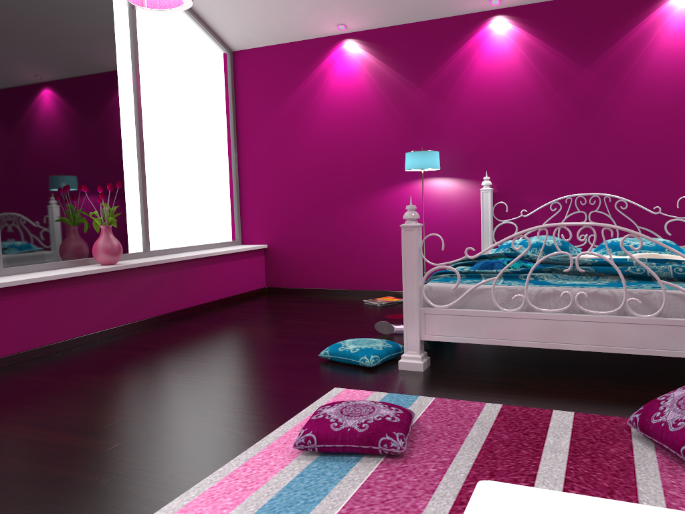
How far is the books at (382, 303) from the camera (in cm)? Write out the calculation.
Edges: (363, 302), (402, 302)
Actual size ≈ 35.4 cm
Size in pixels = 402 - 363 = 39 px
Focal length ≈ 590 px
Distance = focal length · actual size / size in pixels = 590 · 35.4 / 39 = 535.5 cm
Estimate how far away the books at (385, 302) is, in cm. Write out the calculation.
Edges: (363, 301), (402, 301)
Actual size ≈ 35.6 cm
Size in pixels = 402 - 363 = 39 px
Distance = focal length · actual size / size in pixels = 590 · 35.6 / 39 = 538.6 cm
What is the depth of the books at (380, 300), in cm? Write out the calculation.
Edges: (365, 304), (401, 298)
Actual size ≈ 33.2 cm
Size in pixels = √((401 - 365)² + (304 - 298)²) = 36 px
Distance = focal length · actual size / size in pixels = 590 · 33.2 / 36 = 544.1 cm
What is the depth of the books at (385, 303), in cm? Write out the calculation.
Edges: (363, 302), (401, 303)
Actual size ≈ 34.6 cm
Size in pixels = √((401 - 363)² + (303 - 302)²) = 38 px
Distance = focal length · actual size / size in pixels = 590 · 34.6 / 38 = 537.2 cm
